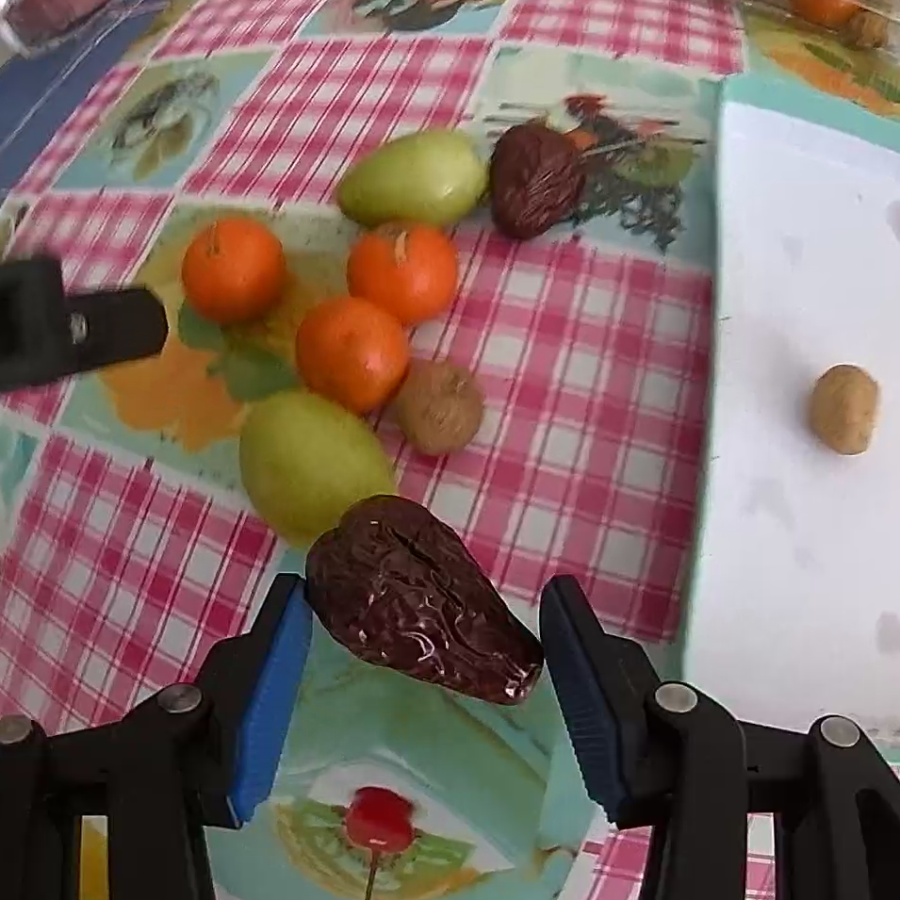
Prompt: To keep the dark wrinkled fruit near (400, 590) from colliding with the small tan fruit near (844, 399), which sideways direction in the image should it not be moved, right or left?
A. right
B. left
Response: A

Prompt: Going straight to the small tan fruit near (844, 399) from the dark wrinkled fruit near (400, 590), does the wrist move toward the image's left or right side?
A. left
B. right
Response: B

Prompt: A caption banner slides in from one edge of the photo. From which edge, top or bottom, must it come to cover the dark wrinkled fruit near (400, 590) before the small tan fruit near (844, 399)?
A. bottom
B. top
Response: A

